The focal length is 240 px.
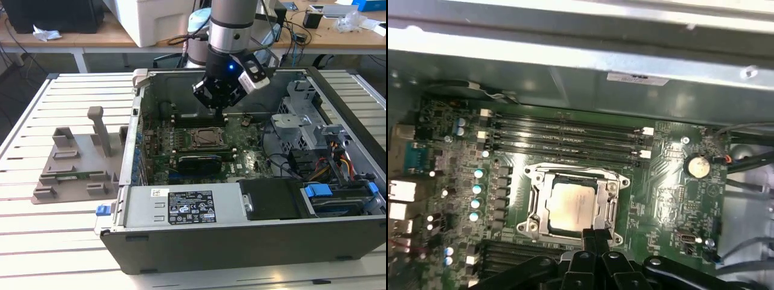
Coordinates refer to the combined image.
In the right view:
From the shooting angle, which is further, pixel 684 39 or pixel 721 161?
pixel 721 161

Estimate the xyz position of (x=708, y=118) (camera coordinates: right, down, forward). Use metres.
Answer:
(0.109, -0.025, 0.201)

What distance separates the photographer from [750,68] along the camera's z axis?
80mm

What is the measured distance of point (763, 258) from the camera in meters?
0.244

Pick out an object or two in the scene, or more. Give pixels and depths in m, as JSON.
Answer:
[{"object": "cpu", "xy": [573, 205], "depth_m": 0.226}, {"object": "green motherboard", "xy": [672, 193], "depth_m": 0.231}]

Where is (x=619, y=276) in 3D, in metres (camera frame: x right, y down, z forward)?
(0.014, 0.048, 0.088)

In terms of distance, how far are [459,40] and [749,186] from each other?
28.1cm

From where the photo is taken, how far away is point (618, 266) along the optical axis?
103 mm

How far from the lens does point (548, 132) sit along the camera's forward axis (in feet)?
0.762

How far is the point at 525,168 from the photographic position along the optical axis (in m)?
0.234

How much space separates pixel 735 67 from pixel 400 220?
0.919 feet

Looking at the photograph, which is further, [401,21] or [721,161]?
[721,161]

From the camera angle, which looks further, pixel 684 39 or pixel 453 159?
pixel 453 159

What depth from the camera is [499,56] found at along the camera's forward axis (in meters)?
0.083

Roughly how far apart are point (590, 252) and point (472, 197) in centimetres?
16.6

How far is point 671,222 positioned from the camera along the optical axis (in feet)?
0.760

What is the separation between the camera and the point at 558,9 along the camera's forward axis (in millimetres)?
81

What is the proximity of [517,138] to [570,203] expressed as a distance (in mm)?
81
